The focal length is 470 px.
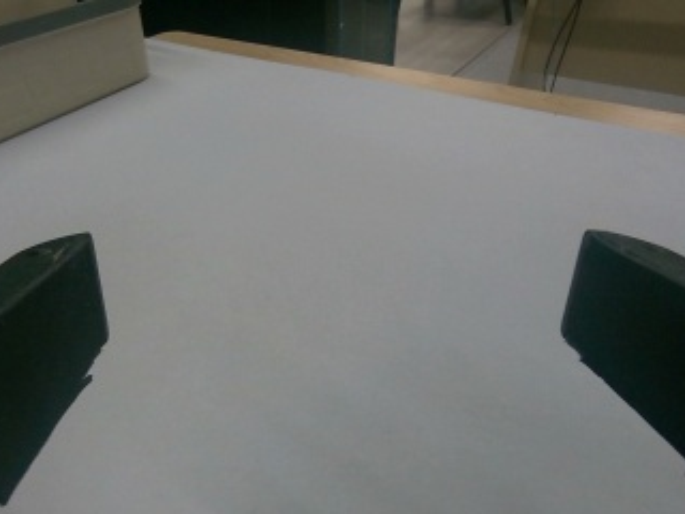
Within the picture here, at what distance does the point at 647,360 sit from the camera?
0.078 metres

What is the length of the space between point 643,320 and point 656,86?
1.596m

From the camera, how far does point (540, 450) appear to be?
7.18 inches

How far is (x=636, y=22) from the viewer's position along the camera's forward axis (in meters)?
1.297

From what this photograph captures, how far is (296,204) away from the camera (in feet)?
1.023

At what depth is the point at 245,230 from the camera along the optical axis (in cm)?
29.1

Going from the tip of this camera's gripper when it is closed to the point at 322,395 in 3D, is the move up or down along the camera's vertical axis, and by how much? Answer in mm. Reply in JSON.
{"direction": "down", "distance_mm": 53}

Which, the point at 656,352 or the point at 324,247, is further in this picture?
the point at 324,247

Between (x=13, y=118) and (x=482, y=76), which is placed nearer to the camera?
(x=13, y=118)

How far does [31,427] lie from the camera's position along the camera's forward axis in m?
0.063

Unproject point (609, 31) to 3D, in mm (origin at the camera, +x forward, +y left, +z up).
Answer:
(1332, -724, 618)

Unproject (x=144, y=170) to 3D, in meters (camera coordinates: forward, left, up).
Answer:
(0.350, 0.154, 0.068)

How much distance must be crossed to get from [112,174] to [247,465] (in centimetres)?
26.3

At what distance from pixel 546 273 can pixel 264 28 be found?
145.0 cm

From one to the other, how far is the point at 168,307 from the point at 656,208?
29.9cm

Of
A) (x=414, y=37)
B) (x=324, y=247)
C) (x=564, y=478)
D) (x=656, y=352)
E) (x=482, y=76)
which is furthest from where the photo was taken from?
(x=414, y=37)

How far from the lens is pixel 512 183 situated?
33.2 centimetres

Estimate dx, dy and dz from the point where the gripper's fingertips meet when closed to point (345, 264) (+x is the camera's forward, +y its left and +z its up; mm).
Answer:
(154, -3, 2)

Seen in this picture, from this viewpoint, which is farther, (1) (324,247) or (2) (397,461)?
(1) (324,247)

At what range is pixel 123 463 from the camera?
0.175 m

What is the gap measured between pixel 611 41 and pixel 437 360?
1.471 m

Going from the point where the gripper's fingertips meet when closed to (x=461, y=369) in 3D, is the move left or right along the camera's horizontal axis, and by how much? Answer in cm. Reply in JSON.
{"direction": "right", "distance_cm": 5.3}

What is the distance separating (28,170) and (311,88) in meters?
0.272

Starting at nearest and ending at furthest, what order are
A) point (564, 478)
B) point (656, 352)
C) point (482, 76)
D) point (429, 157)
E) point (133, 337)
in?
point (656, 352), point (564, 478), point (133, 337), point (429, 157), point (482, 76)

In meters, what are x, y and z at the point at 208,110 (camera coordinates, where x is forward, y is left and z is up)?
(0.434, 0.128, 0.140)

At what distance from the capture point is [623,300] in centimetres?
8.2

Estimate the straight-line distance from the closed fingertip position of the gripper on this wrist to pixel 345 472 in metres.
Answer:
0.097
